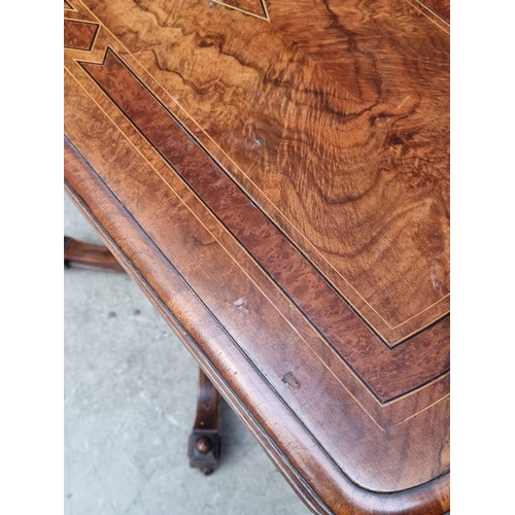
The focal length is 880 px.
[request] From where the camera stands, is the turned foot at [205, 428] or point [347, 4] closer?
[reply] point [347, 4]
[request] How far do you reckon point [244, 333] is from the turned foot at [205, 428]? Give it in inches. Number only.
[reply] 25.7
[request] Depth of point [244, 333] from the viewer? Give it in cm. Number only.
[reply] 106.1
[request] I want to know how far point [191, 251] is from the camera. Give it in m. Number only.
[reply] 1.103
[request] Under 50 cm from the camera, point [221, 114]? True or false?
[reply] False
